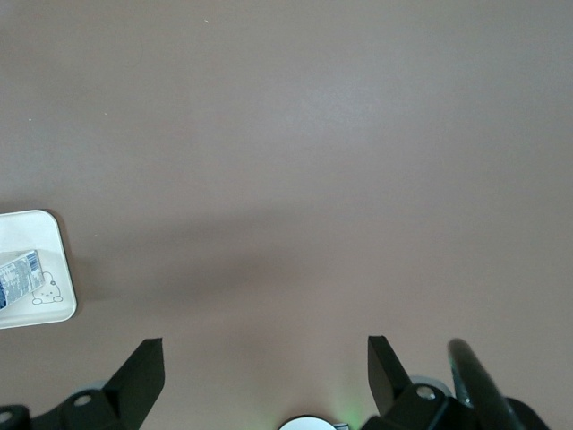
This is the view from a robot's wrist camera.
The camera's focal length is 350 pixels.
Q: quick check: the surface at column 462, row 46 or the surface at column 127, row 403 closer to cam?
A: the surface at column 127, row 403
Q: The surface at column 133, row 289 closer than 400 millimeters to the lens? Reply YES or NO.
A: NO
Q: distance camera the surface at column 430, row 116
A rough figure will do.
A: about 614 millimeters
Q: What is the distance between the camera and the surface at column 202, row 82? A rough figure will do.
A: about 604 millimeters
